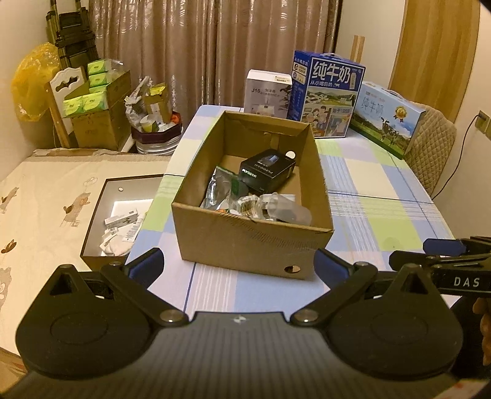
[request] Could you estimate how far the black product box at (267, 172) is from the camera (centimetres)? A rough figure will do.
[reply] 47 cm
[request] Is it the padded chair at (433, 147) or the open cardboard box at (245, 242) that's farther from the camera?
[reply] the padded chair
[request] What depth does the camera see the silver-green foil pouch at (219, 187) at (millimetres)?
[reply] 456 mm
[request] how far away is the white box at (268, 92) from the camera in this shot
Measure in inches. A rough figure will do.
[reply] 24 in
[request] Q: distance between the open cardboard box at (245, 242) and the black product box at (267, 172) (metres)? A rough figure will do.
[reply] 0.20 m
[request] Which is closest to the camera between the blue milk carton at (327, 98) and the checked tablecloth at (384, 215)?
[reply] the checked tablecloth
